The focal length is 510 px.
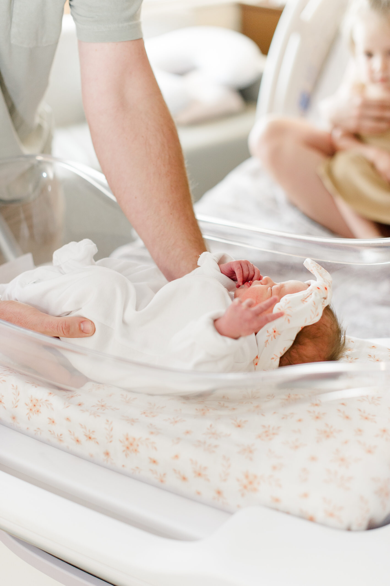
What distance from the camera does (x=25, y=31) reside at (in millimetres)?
789

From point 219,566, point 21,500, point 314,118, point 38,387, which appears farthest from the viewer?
point 314,118

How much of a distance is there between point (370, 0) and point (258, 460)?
1.62 meters

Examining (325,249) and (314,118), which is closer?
(325,249)

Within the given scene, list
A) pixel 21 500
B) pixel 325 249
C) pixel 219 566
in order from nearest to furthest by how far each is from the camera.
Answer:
pixel 219 566 → pixel 21 500 → pixel 325 249

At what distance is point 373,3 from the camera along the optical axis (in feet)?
5.19

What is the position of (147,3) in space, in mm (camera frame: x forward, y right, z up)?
(2617, -241, 1475)

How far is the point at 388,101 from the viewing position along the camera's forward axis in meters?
1.60

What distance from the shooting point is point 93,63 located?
2.56ft

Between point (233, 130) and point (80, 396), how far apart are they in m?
2.03

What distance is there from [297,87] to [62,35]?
100 cm

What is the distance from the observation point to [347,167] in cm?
154

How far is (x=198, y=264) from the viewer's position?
0.68 m

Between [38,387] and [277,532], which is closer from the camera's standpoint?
[277,532]

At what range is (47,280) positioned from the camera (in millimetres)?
682

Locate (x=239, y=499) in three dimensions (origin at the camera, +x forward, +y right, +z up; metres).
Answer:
(0.49, 0.04, -0.20)

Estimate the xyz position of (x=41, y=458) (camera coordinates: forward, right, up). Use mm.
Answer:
(560, -167, -180)

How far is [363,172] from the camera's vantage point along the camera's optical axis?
1522 mm

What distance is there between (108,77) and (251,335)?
46 centimetres

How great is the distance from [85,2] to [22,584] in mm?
775

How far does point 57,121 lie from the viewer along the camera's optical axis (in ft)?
7.42

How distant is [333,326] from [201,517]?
29 centimetres
